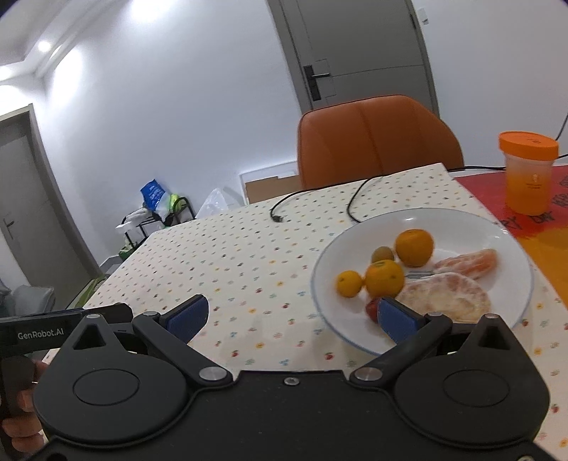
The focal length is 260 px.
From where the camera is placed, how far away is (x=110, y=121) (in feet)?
5.45

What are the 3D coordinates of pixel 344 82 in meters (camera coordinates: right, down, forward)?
(0.320, -0.936, 1.415)

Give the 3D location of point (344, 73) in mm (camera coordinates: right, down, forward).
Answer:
(322, -987, 1386)

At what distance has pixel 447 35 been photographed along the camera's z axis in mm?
891

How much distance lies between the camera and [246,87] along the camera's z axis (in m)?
1.50

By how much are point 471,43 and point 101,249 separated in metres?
3.43

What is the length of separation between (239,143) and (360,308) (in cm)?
167.0

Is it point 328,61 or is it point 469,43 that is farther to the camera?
point 328,61

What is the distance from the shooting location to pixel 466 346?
0.06m

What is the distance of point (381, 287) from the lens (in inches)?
8.55

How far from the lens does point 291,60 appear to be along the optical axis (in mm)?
1380

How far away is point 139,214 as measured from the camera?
186.3cm

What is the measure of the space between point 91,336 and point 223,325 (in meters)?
0.21

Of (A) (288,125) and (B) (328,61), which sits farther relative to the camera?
(A) (288,125)

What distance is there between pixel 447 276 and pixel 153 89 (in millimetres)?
2064

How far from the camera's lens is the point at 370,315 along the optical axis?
0.680 feet

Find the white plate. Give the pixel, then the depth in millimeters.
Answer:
(496,227), 216 millimeters

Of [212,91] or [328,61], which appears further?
[212,91]
